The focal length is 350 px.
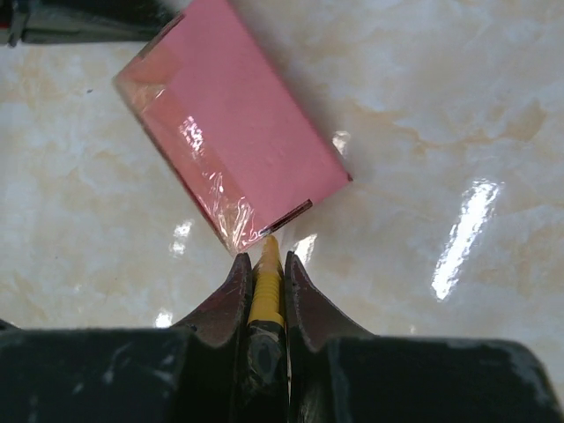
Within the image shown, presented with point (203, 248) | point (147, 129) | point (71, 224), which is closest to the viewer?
point (147, 129)

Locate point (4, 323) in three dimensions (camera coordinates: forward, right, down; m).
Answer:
(0.308, -0.250, 0.099)

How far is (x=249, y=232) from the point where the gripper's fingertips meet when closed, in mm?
53

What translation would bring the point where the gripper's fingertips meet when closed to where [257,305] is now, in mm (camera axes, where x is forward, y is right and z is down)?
(-50, -3, 6)

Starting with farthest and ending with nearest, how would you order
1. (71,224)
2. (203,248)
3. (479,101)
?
1. (71,224)
2. (203,248)
3. (479,101)

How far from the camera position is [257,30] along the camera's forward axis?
0.202 meters

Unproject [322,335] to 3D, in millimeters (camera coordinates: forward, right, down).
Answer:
(71, 8, 25)

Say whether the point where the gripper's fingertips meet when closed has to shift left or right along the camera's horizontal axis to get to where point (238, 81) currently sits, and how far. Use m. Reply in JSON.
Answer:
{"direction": "left", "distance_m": 0.020}

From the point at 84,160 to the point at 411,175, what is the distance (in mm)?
227

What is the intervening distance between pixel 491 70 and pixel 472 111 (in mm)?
21

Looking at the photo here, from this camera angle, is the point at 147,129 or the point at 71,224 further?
the point at 71,224

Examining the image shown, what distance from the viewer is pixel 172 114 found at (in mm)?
196

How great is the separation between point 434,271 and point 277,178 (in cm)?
10.7

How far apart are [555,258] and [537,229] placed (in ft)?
0.061

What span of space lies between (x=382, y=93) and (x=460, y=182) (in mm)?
65

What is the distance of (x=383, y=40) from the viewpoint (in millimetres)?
185

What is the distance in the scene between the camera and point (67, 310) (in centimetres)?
28.5

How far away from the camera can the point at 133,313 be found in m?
0.267

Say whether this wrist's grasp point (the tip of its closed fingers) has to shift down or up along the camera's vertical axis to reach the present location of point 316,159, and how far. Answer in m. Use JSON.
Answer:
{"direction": "up", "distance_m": 0.049}

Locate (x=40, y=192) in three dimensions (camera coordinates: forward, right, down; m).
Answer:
(0.269, -0.190, -0.017)

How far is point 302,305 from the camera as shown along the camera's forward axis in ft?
0.297

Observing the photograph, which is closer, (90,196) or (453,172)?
(453,172)

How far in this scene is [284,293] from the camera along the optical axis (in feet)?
0.370

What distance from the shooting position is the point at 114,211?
0.830 ft

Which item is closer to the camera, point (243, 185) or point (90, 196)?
point (243, 185)

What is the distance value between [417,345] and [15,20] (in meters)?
0.208

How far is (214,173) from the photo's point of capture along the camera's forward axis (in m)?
0.197
